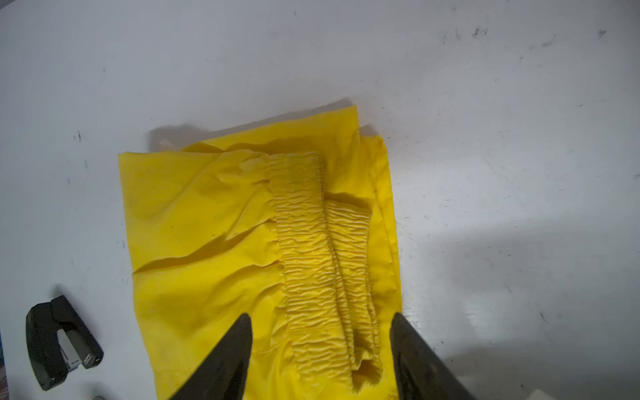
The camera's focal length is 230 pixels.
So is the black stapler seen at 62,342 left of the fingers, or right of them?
From what I can see, left.
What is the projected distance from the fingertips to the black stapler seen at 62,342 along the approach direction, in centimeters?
Approximately 12.2cm.
